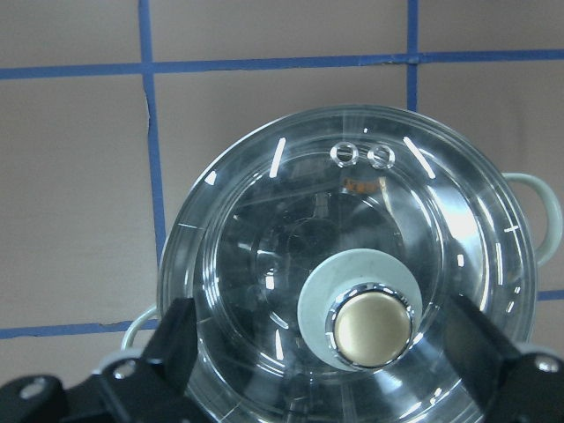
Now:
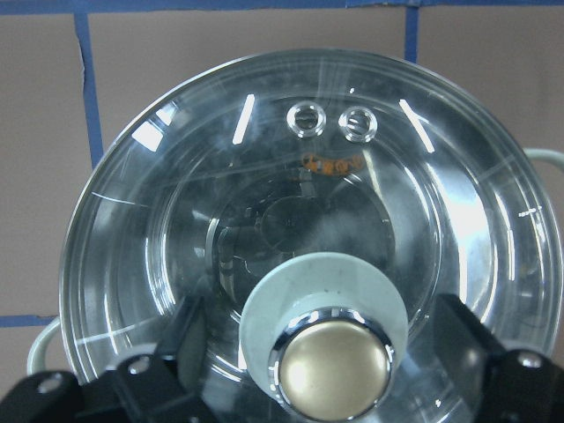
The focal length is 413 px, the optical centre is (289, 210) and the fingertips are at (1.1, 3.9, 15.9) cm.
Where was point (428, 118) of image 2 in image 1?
[430, 152]
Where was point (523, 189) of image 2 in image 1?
[506, 209]
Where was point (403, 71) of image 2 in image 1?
[411, 119]
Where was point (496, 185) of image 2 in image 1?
[485, 205]
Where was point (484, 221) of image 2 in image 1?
[476, 234]
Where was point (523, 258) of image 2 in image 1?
[509, 267]
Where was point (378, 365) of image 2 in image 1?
[403, 322]
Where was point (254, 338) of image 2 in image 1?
[309, 314]
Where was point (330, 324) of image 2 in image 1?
[367, 294]
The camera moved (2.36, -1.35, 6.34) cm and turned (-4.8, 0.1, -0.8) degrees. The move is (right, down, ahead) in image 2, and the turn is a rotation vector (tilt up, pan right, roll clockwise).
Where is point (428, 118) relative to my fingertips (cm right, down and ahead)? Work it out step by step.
In image 1: (430, 152)
Lens distortion: small
With the camera's turn undone = (430, 152) rotated by (4.8, -0.1, 0.8) degrees = (432, 118)
Disparity in x = 432 − 428 = 4 px, too small to triangulate
Depth ≈ 18.7 cm
Right of the camera = (x − centre x) × depth ÷ focal length = (428 − 289) × 18.7 ÷ 413 = 6.3 cm
Down from the camera = (y − centre y) × depth ÷ focal length = (118 − 210) × 18.7 ÷ 413 = -4.2 cm
Offset = (right, down, depth) − fingertips = (6.3, -4.2, 18.7) − (1.1, 3.9, 15.9) = (5.2, -8.1, 2.8) cm
Between the fingers? no
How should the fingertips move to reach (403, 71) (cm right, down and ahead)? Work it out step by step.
In image 1: (411, 119)
Lens distortion: small
With the camera's turn undone = (411, 119) rotated by (4.8, -0.1, 0.8) degrees = (414, 84)
Disparity in y = 84 − 71 = 13 px
Pixels from centre = 84 − 210 = -126 px
Depth = (focal length × move down − pixels from centre × move ahead) ÷ disparity = (413 × (-1.35) − (-126) × 6.34) ÷ 13 = (-557.55 − (-798.84)) ÷ 13 = 241.29 ÷ 13 = 18.6 cm
Right of the camera = (x − centre x) × depth ÷ focal length = (403 − 289) × 18.6 ÷ 413 = 5.1 cm
Down from the camera = (y − centre y) × depth ÷ focal length = (71 − 210) × 18.6 ÷ 413 = -6.3 cm
Offset = (right, down, depth) − fingertips = (5.1, -6.3, 18.6) − (1.1, 3.9, 15.9) = (4.0, -10.2, 2.7) cm
Between the fingers? no
